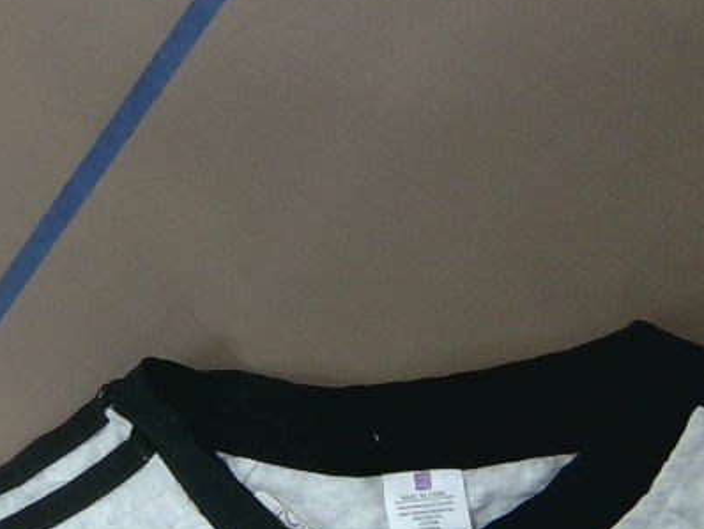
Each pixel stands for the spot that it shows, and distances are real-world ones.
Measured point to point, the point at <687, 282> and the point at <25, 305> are 22.7 cm apart.
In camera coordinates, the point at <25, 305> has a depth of 30.2 cm.
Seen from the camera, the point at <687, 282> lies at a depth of 23.6 cm.
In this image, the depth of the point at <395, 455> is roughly 26.3 cm.
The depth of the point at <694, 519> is 23.9 cm.
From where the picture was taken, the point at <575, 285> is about 24.5 cm away.
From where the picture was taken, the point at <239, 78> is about 27.1 cm away.
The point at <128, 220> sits 28.7 cm from the camera.
